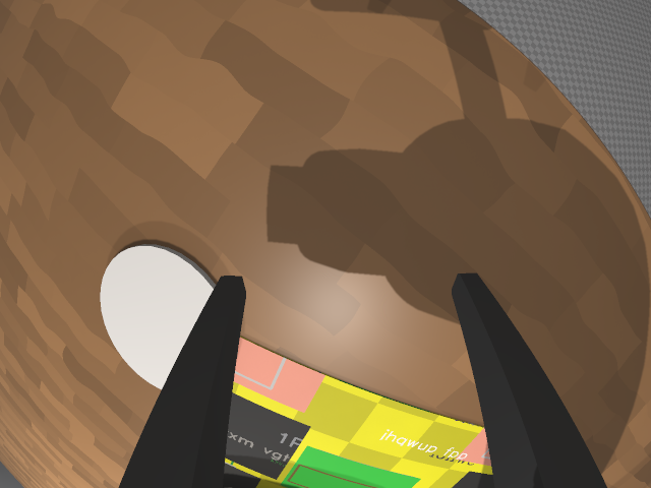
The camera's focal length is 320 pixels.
When the surface at 511,48 and the coaster at 153,306 are compared by camera distance, the farther is the coaster at 153,306.
From the surface at 493,157 to the coaster at 153,306 it is 18.8 cm.
Seen from the camera, the surface at 493,157 lies at a depth of 12.5 cm.
In this image, the depth of the surface at 106,177 is roughly 15.0 cm.
As far as I can tell, the surface at 161,308 is 15.7 cm from the camera.
